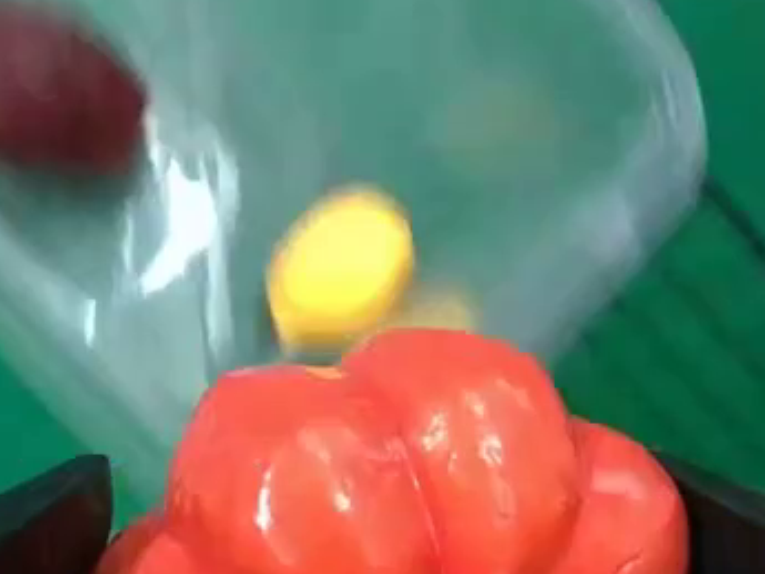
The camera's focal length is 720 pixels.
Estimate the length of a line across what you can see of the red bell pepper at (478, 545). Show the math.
Actual span ≈ 7.0 cm
Edge pixels: (114, 545), (686, 545)
Span in the image = 686 - 114 = 572 px
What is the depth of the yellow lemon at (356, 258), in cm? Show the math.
Actual span ≈ 6.4 cm
Edge pixels: (271, 310), (408, 228)
Span in the image = √((408 - 271)² + (310 - 228)²) = 160 px
Depth = focal length × actual span / span in the image = 720 × 6.4 / 160 = 28.8 cm
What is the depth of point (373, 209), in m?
0.291
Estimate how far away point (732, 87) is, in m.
0.400
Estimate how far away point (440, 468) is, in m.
0.080
